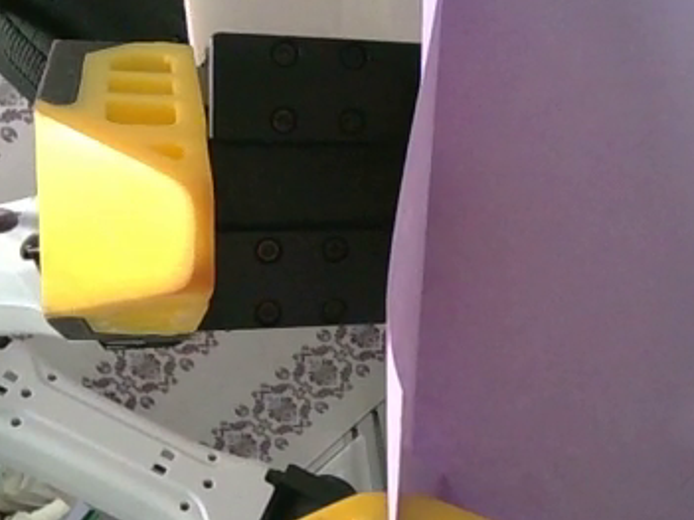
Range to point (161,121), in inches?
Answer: around 4.9 inches
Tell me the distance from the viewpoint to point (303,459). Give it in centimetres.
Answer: around 83.4 centimetres
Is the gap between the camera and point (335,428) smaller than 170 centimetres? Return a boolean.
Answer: true
